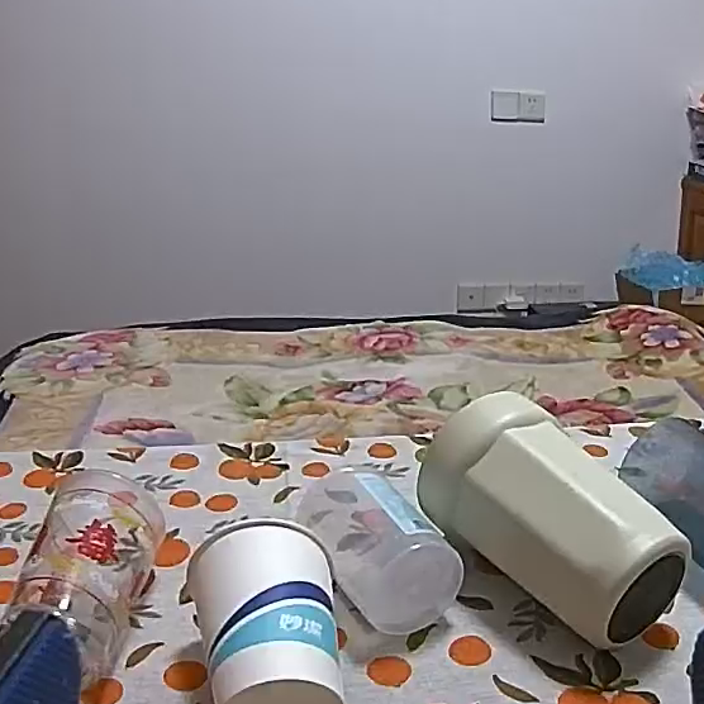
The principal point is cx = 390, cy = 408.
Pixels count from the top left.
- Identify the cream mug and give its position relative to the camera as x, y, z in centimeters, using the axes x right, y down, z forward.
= (7.5, 5.6, 36.5)
